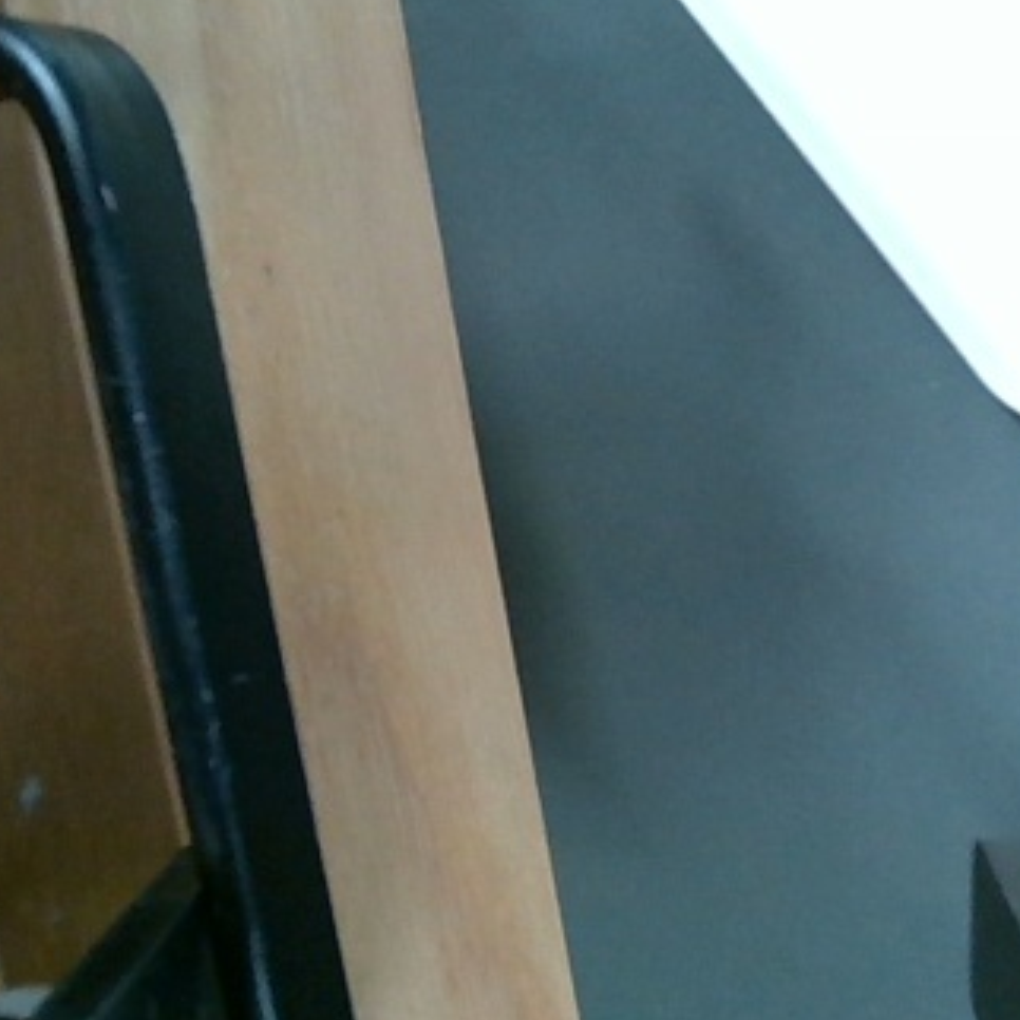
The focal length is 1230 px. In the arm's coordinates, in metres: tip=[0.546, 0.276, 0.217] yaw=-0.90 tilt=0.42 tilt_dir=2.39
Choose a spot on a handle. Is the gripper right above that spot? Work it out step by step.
Handle: pixel (159, 479)
Where the gripper would land: (965, 484)
Offset right in the image ≈ -0.028 m
Offset up in the image ≈ 0.056 m
Image right, in the arm's axes = (cos(yaw), sin(yaw)) = (cos(-0.90), sin(-0.90)) = (0.622, -0.783)
Image up, in the arm's axes = (-sin(yaw), cos(yaw)) = (0.783, 0.622)
Move = offset right · image right + offset up · image up = -0.028 · (0.622, -0.783) + 0.056 · (0.783, 0.622) = (0.026, 0.057) m
Target = tip + move = (0.546, 0.276) + (0.026, 0.057) = (0.572, 0.333) m
Length of the move = √(0.026² + 0.057²) = 0.063 m
Lined up (within 0.02 m)? 0.063 ≥ 0.02, so no
